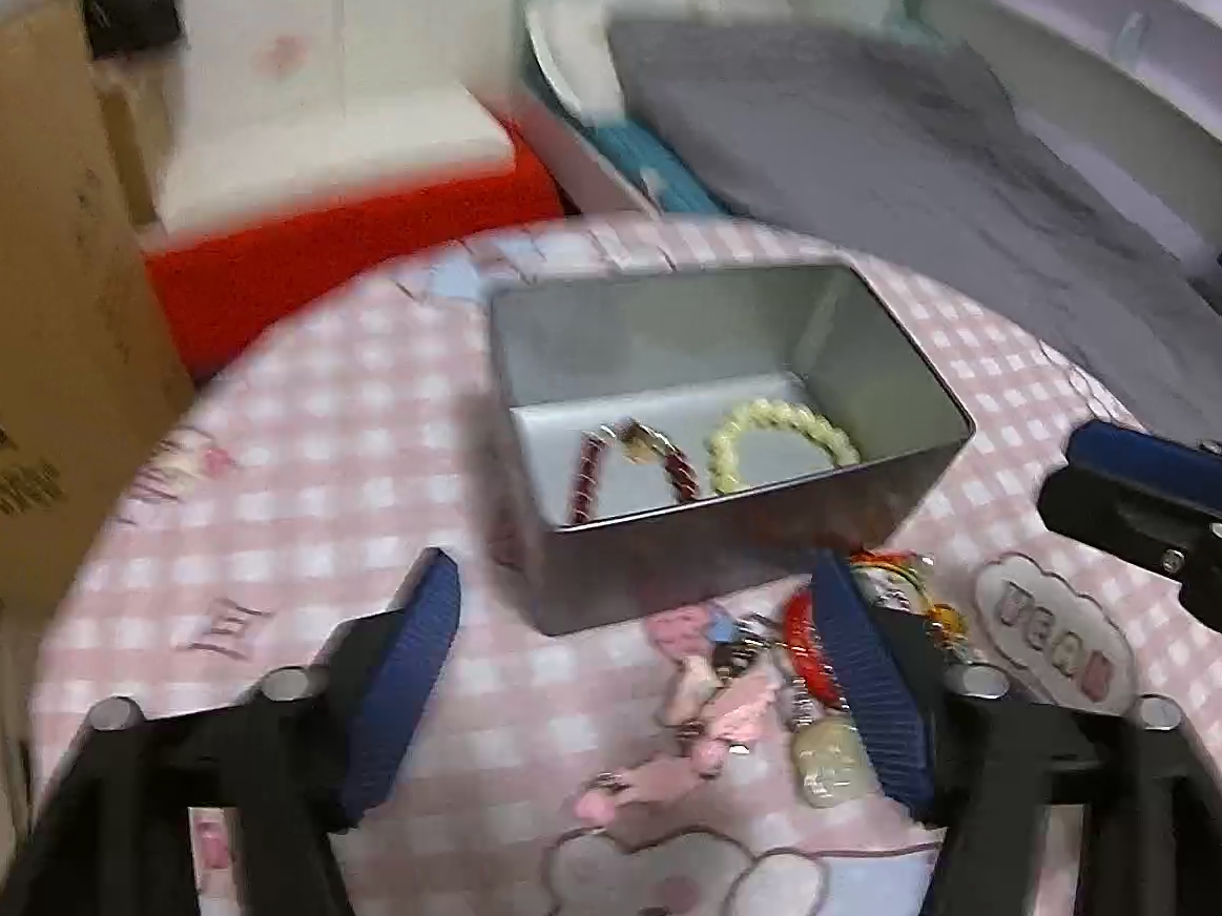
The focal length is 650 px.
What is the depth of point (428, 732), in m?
0.165
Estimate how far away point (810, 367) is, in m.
0.281
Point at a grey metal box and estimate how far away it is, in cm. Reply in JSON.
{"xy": [906, 373], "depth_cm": 22.1}
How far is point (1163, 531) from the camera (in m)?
0.107
